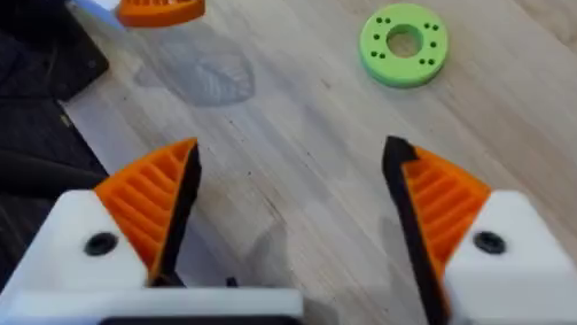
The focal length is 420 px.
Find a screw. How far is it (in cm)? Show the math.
Pixel: (102, 241)
Edge pixels: (86, 244), (116, 244)
Size in the image = 116 - 86 = 30 px
Actual size: about 1.2 cm
Depth = focal length * actual size / size in the image = 420 * 1.2 / 30 = 16.8 cm
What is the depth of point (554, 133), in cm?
41.1
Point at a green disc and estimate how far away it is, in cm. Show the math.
Pixel: (403, 17)
Edge pixels: (359, 45), (447, 45)
Size in the image = 447 - 359 = 88 px
Actual size: about 8.8 cm
Depth = focal length * actual size / size in the image = 420 * 8.8 / 88 = 42.0 cm
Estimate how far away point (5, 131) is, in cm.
143.0
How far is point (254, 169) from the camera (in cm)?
43.2
